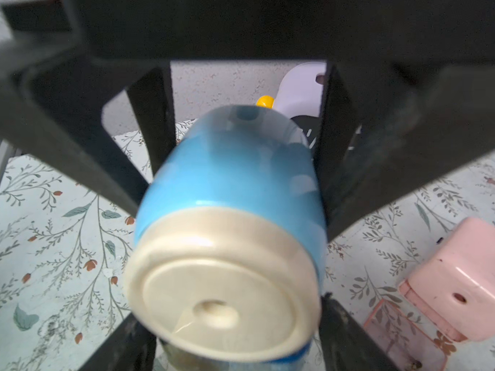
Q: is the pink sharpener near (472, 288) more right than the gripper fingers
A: yes
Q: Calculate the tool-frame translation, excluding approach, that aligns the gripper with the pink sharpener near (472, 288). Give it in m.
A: right: 0.157 m; down: 0.049 m
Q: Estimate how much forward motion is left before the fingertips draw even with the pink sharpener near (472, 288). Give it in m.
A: ~0.054 m
